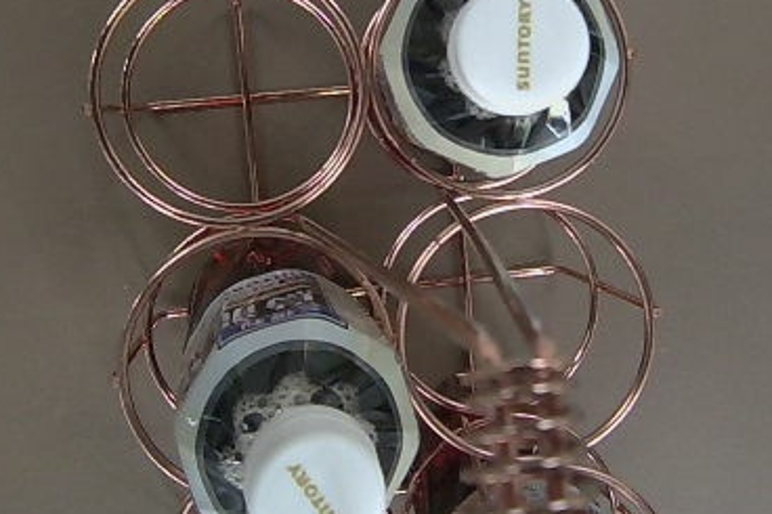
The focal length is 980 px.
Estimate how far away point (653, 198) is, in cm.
44.3
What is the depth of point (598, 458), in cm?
43.5
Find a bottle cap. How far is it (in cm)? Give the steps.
Position in the image: (519, 40)
Edge pixels: (447, 46), (588, 46)
Apparent size = 588 - 447 = 141 px
Real size ≈ 3.1 cm
Depth = focal length * real size / apparent size = 980 * 3.1 / 141 = 21.5 cm
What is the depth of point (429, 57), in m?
0.246
